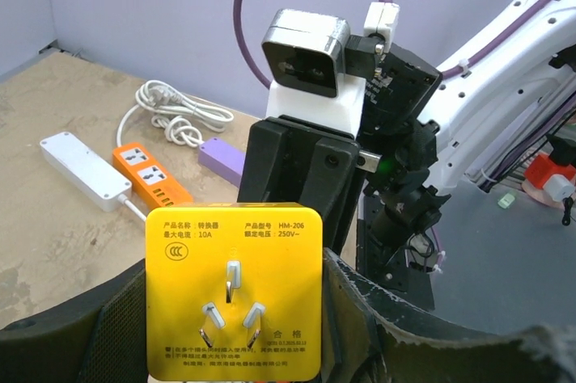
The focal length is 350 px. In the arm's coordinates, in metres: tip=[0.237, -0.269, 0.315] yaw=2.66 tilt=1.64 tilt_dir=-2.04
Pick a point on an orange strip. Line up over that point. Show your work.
Orange strip: pixel (152, 184)
Spot straight below the gripper: below the picture
Offset right in the picture ≈ -0.102 m
Offset up in the picture ≈ 0.297 m
Picture right, in the arm's axes = (cos(yaw), sin(yaw)) = (cos(2.66), sin(2.66)) = (-0.886, 0.463)
Picture up, in the arm's axes = (-sin(yaw), cos(yaw)) = (-0.463, -0.886)
Move = offset right × picture right + offset up × picture up = -0.102 × (-0.886, 0.463) + 0.297 × (-0.463, -0.886) = (-0.047, -0.310) m
Target = tip + move = (0.237, -0.269) + (-0.047, -0.310) = (0.190, -0.579) m
Distance to move = √((-0.047)² + (-0.310)²) = 0.314 m
Already lined up (within 0.02 m)? 0.314 ≥ 0.02, so no
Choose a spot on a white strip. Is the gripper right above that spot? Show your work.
White strip: pixel (85, 170)
Spot straight below the gripper: below the picture
Offset right in the picture ≈ -0.200 m
Offset up in the picture ≈ 0.304 m
Picture right, in the arm's axes = (cos(yaw), sin(yaw)) = (cos(2.66), sin(2.66)) = (-0.886, 0.463)
Picture up, in the arm's axes = (-sin(yaw), cos(yaw)) = (-0.463, -0.886)
Move = offset right × picture right + offset up × picture up = -0.200 × (-0.886, 0.463) + 0.304 × (-0.463, -0.886) = (0.036, -0.362) m
Target = tip + move = (0.237, -0.269) + (0.036, -0.362) = (0.273, -0.631) m
Distance to move = √(0.036² + (-0.362)²) = 0.364 m
Lined up (within 0.02 m)? 0.364 ≥ 0.02, so no
